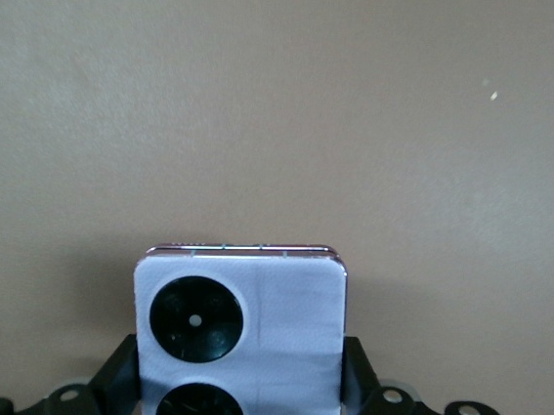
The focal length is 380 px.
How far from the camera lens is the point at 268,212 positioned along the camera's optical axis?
0.593 ft

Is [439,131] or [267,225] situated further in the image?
[439,131]

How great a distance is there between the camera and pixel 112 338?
0.17 metres

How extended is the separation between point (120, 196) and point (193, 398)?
0.09m

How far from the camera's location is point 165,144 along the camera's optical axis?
16.8cm

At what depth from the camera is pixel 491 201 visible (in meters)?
0.21

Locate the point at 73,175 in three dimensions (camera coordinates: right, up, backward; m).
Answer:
(-0.087, 0.014, -0.159)

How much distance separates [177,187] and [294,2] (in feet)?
0.34

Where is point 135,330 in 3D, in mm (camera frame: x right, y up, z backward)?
(-63, -55, -167)

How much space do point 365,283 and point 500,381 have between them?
10.5 cm

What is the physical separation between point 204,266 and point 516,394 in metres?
0.21

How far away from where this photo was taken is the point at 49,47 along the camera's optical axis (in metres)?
0.15

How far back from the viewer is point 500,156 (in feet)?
0.70

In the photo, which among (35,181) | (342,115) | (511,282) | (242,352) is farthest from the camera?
(511,282)

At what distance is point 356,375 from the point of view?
0.12m

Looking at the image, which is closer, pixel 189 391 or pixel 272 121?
pixel 189 391

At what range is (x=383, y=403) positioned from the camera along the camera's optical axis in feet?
0.35

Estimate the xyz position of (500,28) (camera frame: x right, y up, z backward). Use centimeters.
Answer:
(12.2, 9.8, -20.9)

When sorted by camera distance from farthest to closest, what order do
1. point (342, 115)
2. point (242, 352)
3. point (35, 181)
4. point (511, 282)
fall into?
point (511, 282) > point (342, 115) > point (35, 181) > point (242, 352)

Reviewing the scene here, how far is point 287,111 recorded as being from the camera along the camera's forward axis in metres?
0.18

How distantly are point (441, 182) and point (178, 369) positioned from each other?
6.24 inches

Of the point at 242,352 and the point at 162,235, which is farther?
the point at 162,235

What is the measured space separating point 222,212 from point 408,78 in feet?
0.39
